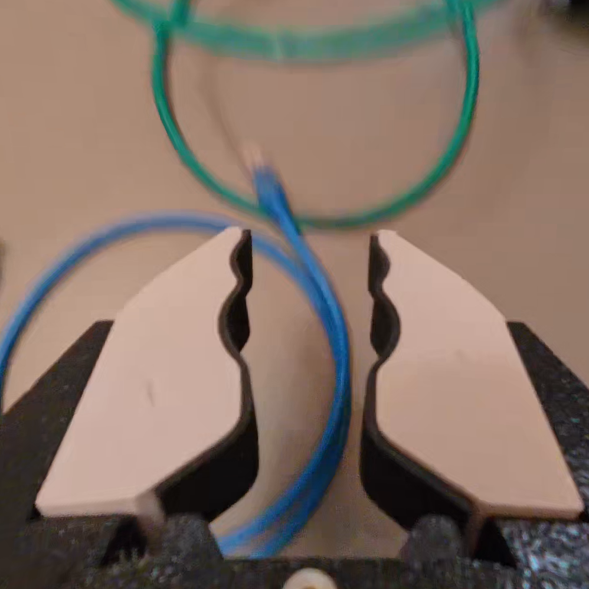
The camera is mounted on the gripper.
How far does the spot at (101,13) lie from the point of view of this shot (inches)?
10.4 in

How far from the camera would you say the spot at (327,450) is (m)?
0.218 m

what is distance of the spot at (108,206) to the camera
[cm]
24.3 cm

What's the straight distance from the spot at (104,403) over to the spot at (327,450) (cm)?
15.7 cm

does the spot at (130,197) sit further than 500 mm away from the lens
No

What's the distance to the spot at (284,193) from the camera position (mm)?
244 mm

